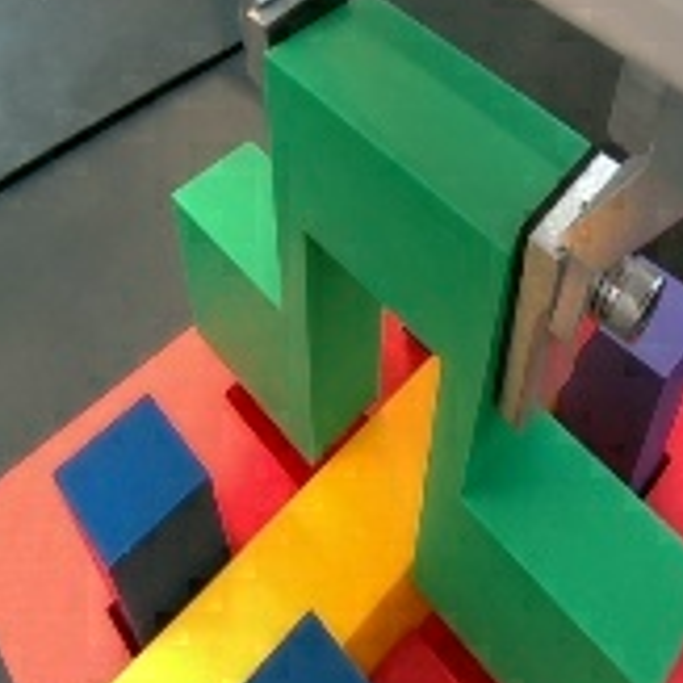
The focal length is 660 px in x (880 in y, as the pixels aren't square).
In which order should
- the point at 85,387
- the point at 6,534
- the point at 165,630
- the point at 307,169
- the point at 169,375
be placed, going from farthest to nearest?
the point at 85,387 > the point at 169,375 > the point at 6,534 > the point at 165,630 > the point at 307,169

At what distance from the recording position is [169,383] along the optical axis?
0.26 metres

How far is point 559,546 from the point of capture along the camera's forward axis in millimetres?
142

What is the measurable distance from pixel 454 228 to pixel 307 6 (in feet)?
0.18

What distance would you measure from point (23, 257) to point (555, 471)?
0.34 metres

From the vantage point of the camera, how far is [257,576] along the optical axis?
0.596ft

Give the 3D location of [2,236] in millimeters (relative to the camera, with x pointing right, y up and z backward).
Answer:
(-203, 46, -406)

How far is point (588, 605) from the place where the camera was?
0.13m

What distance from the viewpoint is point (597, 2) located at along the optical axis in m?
0.07

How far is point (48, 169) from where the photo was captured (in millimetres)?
441

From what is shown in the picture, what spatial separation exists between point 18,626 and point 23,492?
4.1cm

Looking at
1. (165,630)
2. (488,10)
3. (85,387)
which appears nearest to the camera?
(165,630)

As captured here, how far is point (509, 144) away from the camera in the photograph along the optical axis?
0.12 m

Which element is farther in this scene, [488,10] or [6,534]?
[488,10]

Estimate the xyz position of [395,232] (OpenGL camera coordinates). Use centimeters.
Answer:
(1.1, 1.6, -12.8)

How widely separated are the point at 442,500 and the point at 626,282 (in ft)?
0.21

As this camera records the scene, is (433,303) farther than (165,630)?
No

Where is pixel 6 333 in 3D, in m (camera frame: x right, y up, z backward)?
(-0.180, 0.003, -0.361)

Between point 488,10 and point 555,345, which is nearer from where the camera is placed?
point 555,345

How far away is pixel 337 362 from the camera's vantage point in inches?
7.46

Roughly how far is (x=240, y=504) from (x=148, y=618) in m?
0.06

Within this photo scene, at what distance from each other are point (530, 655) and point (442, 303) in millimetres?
72

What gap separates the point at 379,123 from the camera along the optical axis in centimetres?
12.6
